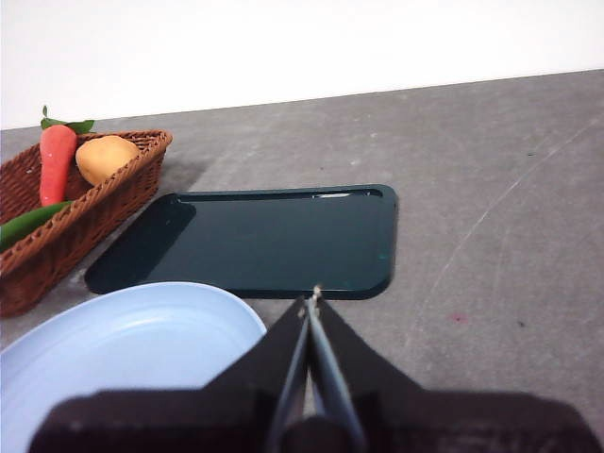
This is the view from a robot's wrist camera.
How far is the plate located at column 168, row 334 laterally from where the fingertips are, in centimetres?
10.4 cm left.
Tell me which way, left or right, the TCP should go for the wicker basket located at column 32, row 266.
Left.
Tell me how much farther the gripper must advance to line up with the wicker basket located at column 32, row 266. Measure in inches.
7.9 in.
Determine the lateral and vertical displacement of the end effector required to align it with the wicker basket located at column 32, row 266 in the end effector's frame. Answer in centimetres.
22.1 cm left, then 8.2 cm down.
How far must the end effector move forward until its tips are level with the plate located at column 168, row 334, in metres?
0.159 m.
